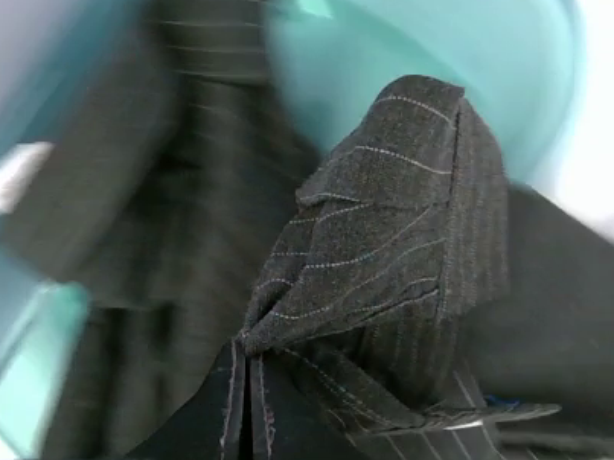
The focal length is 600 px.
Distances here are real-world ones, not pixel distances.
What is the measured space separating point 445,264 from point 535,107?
0.578 feet

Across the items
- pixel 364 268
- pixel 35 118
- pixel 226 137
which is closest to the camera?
pixel 364 268

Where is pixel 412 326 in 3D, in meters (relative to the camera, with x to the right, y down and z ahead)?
(0.026, 0.024, 0.148)

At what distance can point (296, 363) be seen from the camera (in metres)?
0.126

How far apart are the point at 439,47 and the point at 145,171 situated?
0.185 meters

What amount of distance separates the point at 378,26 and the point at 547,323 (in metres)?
0.207

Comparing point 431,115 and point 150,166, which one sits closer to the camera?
point 431,115

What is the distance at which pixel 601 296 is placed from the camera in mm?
281

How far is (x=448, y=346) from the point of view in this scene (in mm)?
153

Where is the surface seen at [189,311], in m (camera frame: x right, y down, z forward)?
(-0.056, 0.039, 0.277)

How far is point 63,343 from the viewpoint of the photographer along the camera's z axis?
39.1cm

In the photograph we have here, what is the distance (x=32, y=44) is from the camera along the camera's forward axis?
332mm

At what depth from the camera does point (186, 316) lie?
278mm

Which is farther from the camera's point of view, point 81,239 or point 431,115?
point 81,239

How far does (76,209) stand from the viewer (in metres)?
0.304

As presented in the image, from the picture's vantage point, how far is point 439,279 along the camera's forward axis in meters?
0.148

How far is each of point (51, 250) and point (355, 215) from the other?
0.217 metres

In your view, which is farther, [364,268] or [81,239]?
[81,239]

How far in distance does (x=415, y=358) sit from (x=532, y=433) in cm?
17.4

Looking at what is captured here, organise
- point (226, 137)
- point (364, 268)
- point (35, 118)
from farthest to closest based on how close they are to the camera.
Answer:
point (35, 118), point (226, 137), point (364, 268)

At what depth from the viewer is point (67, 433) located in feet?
0.970

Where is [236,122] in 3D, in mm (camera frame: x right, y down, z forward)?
(-35, -53, 300)

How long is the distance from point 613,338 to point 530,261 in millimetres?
55
